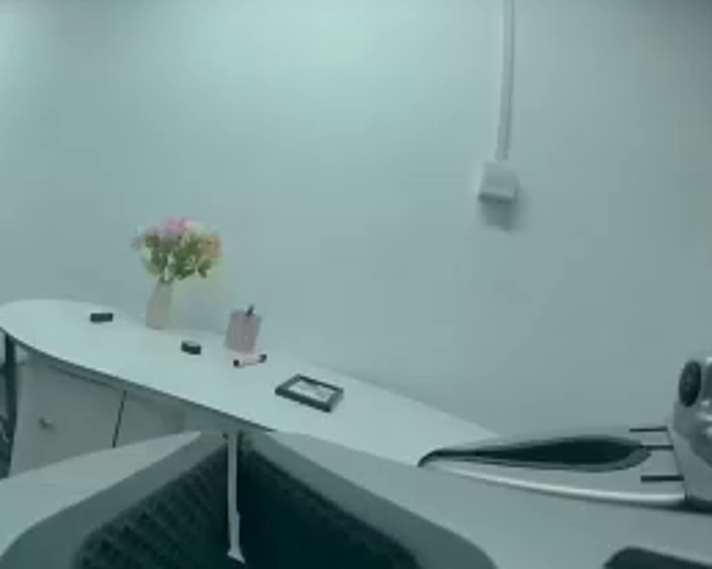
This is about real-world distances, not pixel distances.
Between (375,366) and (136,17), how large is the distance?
1.63 meters

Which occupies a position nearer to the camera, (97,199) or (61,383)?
(61,383)

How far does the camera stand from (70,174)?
1344 millimetres

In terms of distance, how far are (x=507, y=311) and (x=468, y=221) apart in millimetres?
264

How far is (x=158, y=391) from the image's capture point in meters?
0.65

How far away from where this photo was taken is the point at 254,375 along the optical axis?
927 mm

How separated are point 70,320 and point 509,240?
1.16m

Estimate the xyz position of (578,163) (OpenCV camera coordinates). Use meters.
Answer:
(0.639, -0.320, 1.147)

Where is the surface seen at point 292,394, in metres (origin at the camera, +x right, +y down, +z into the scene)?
(-0.121, 0.224, 0.836)

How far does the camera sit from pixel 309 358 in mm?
1208

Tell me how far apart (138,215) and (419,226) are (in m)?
0.93

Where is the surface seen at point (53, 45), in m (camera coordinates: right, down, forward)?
(-1.361, -1.123, 1.399)

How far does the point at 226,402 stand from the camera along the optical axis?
700mm

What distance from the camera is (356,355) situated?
1.20 m

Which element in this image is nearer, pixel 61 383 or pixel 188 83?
pixel 61 383

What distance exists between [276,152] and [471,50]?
683mm

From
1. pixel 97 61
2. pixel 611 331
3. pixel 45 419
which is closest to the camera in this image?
pixel 45 419

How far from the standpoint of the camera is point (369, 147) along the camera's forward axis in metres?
1.21

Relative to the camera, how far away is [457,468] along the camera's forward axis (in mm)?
171

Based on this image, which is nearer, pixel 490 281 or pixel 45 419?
pixel 45 419

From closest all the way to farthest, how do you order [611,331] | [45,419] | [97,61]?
[45,419]
[611,331]
[97,61]

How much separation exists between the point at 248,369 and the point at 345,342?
1.085 ft

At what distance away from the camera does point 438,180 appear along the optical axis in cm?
118.7
